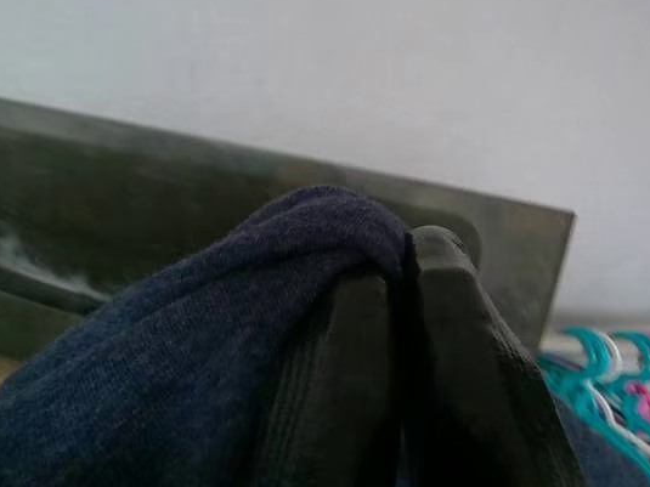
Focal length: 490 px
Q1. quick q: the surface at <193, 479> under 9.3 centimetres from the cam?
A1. yes

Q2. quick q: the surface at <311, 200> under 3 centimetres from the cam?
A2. no

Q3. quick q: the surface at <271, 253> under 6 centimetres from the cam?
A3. no

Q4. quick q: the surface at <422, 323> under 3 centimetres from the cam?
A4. no

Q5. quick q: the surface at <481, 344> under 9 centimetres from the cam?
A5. yes

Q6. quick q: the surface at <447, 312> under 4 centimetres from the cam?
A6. no

